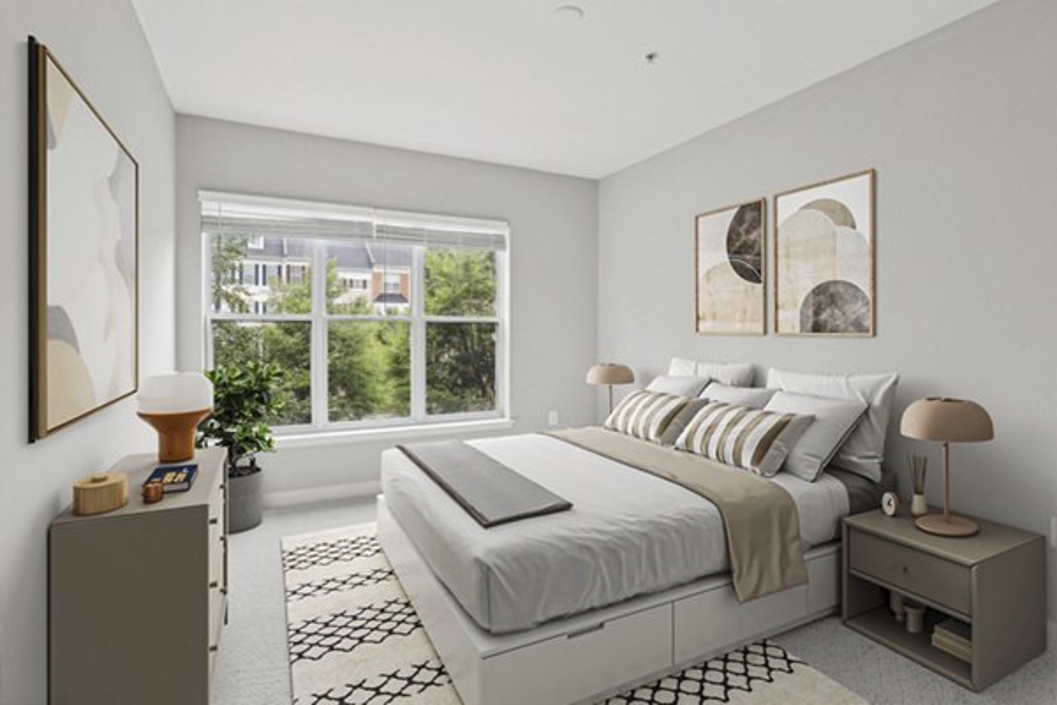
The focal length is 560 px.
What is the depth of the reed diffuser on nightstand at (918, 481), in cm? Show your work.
Edge pixels: (918, 454), (918, 517)
Physical span ≈ 27.7 cm
Span in the image = 517 - 454 = 63 px
Depth = focal length · physical span / span in the image = 560 · 27.7 / 63 = 246.2 cm
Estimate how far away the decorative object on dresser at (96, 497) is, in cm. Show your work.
Edge pixels: (72, 499), (128, 489)
Physical span ≈ 16.4 cm
Span in the image = √((128 - 72)² + (499 - 489)²) = 57 px
Depth = focal length · physical span / span in the image = 560 · 16.4 / 57 = 161.1 cm
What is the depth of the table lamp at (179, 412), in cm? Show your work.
Edge pixels: (173, 372), (173, 463)
Physical span ≈ 35.0 cm
Span in the image = 463 - 372 = 91 px
Depth = focal length · physical span / span in the image = 560 · 35.0 / 91 = 215.4 cm
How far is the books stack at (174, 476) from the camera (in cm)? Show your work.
Edge pixels: (145, 480), (196, 476)
Physical span ≈ 17.4 cm
Span in the image = √((196 - 145)² + (480 - 476)²) = 51 px
Depth = focal length · physical span / span in the image = 560 · 17.4 / 51 = 191.1 cm
